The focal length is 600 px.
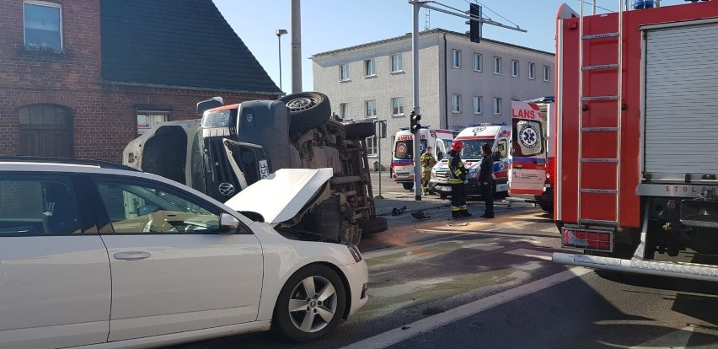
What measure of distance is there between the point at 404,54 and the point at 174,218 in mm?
36815

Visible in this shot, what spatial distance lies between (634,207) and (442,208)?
10.5 metres

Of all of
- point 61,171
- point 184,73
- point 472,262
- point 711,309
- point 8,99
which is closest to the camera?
point 61,171

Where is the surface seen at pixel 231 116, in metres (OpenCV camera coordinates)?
(-1.69, -0.76, 7.92)

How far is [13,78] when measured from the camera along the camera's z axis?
12648 mm

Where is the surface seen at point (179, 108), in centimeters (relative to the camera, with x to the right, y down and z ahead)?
(-456, -169, 1523)

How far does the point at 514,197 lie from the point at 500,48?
103 feet

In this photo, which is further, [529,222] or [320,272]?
[529,222]

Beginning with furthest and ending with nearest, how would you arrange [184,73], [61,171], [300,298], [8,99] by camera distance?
[184,73] → [8,99] → [300,298] → [61,171]

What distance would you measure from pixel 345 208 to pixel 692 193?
5062mm

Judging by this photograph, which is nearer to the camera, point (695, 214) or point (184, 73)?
point (695, 214)

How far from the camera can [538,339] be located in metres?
5.05

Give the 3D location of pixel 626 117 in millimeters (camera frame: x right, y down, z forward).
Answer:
(2546, -541, 5691)

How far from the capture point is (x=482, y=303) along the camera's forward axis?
6141mm

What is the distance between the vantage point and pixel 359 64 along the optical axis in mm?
43156

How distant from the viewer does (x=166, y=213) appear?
4.55 m

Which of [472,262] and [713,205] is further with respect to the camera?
[472,262]

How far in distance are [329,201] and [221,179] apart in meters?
1.53

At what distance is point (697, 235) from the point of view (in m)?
5.52

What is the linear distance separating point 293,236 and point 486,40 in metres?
38.7

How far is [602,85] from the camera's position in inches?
228

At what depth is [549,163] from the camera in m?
12.5

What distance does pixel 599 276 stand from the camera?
739 cm
